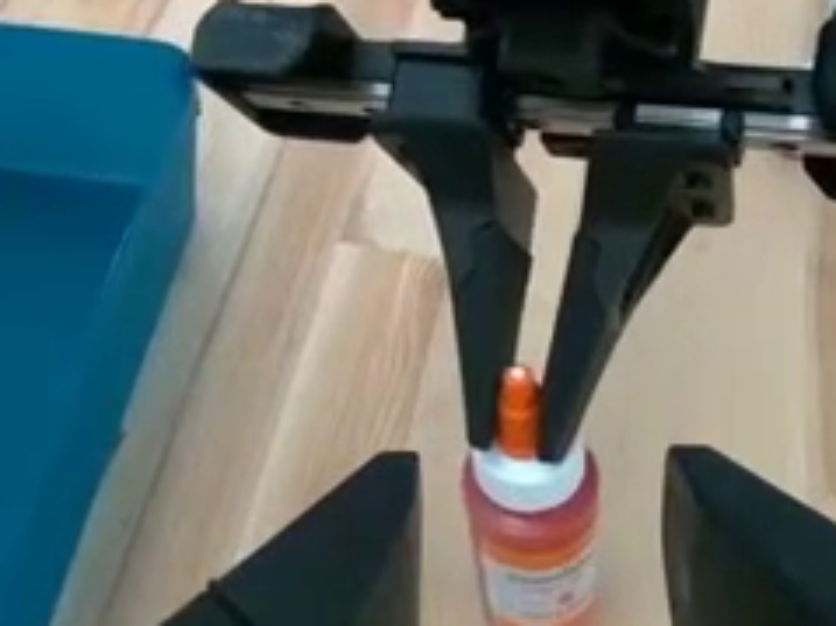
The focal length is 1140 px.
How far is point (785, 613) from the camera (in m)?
0.074
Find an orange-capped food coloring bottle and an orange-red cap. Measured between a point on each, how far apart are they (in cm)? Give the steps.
Orange-capped food coloring bottle: pixel (529, 494), depth ≈ 27.0 cm
Orange-red cap: pixel (522, 389), depth ≈ 26.4 cm
Gap across the image ≈ 2.5 cm
Depth gap = 27.0 - 26.4 = 0.6 cm
Distance = √(gap across the image² + depth gap²) = √(2.5² + 0.6²) = 2.6 cm
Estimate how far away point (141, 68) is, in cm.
40.7
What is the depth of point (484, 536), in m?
0.286
